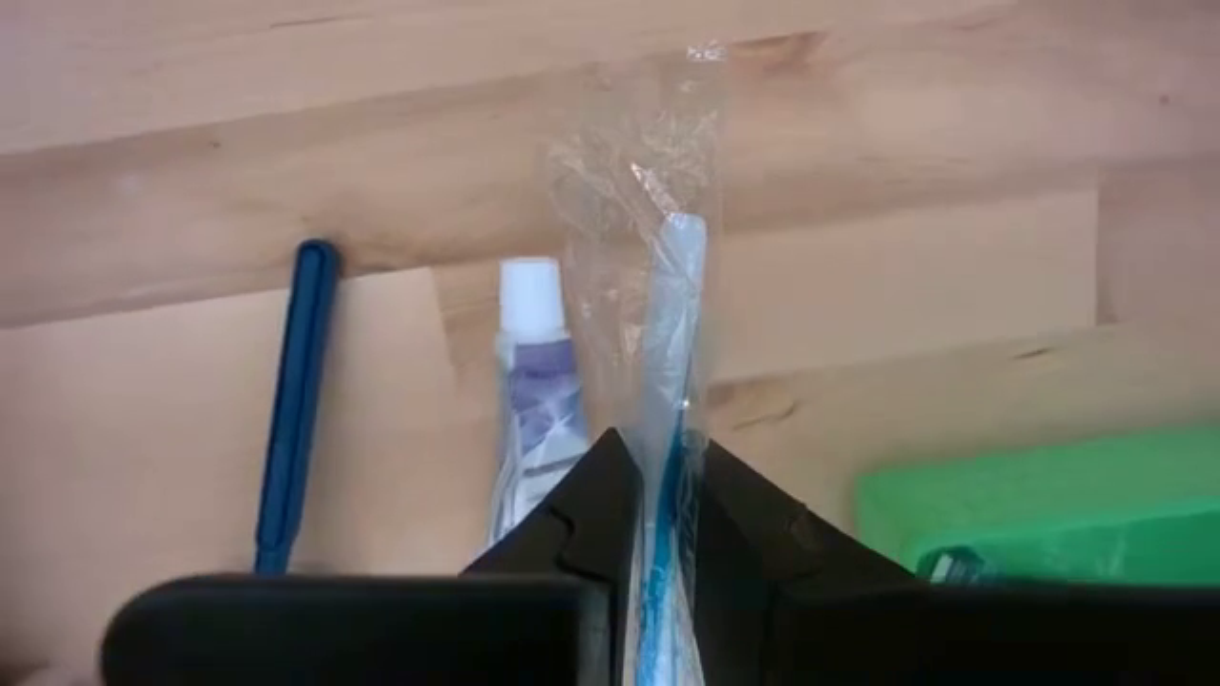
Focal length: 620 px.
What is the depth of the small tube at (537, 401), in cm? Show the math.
Physical size ≈ 2.1 cm
Edges: (502, 400), (582, 403)
Size in the image = √((582 − 502)² + (403 − 400)²) = 80 px
Distance from the camera = focal length × physical size / size in the image = 620 × 2.1 / 80 = 16.3 cm
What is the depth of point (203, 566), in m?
0.187
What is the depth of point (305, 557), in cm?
18.7
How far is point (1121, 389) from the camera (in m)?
0.186
